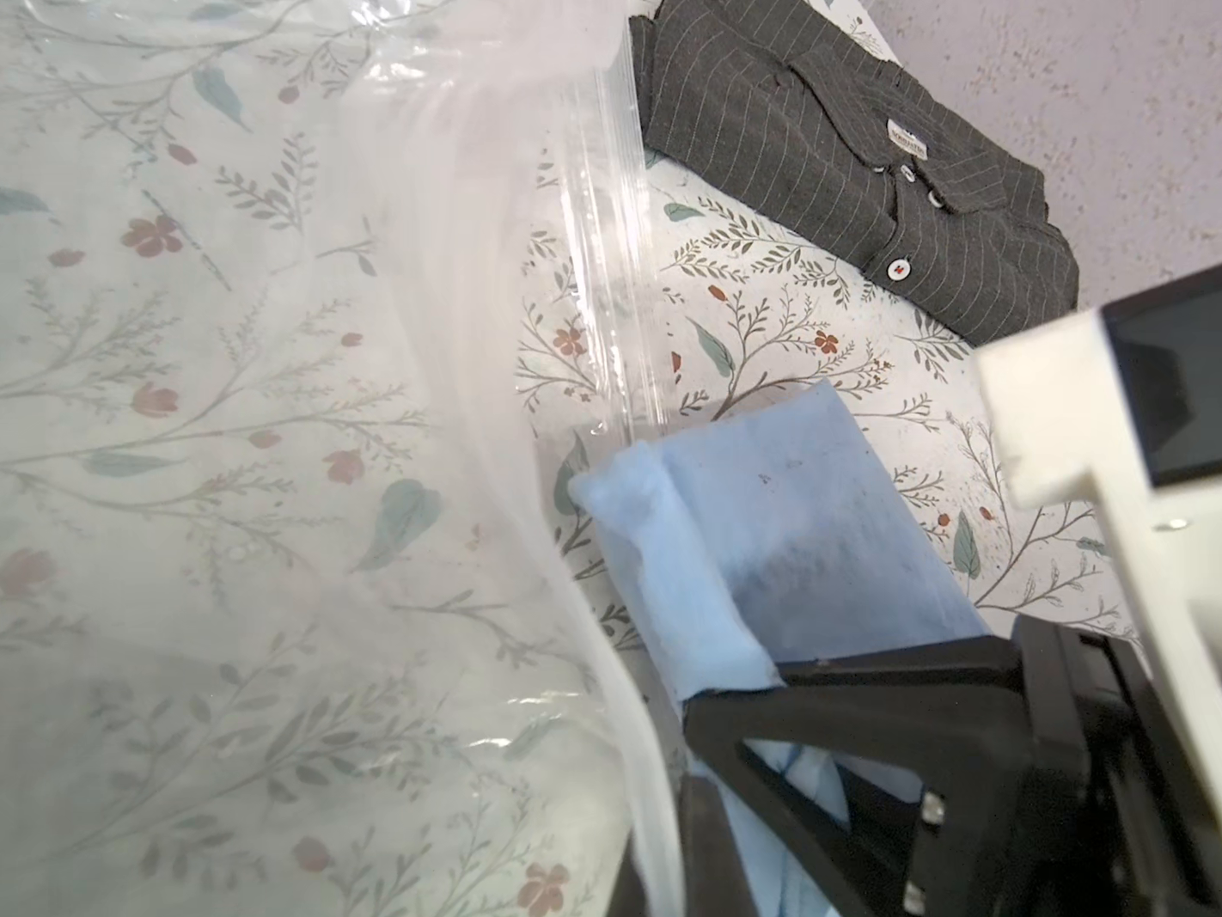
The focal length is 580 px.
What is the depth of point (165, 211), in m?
0.20
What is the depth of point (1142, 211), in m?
0.42
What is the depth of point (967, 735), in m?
0.10
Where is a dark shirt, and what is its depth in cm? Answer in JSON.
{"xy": [770, 103], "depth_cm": 31.9}
